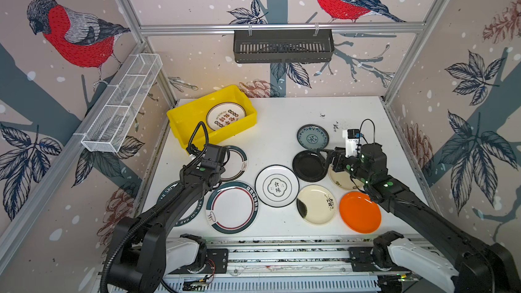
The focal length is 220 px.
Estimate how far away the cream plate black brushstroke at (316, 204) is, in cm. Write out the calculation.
Edges: (298, 213), (333, 195)
True size ≈ 15.7 cm
Size in pixels = √((333 − 298)² + (213 − 195)²) = 39 px
Depth = focal length × true size / size in pixels = 220 × 15.7 / 39 = 88.6 cm
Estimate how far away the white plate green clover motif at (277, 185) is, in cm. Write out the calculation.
Edges: (277, 163), (277, 207)
True size ≈ 17.6 cm
Size in pixels = 207 − 163 = 44 px
Depth = focal length × true size / size in pixels = 220 × 17.6 / 44 = 88.0 cm
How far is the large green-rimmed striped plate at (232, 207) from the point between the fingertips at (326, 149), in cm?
41.7
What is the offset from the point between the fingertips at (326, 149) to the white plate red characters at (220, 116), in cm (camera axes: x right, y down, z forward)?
-46.3, -12.7, 33.7
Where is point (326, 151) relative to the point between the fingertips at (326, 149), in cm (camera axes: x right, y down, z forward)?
-2.3, -0.3, -8.0
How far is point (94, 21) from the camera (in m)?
0.75
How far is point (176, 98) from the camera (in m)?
1.29
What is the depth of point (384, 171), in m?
0.63
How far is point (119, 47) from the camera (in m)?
0.88
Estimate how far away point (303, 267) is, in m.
0.73
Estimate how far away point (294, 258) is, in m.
0.76
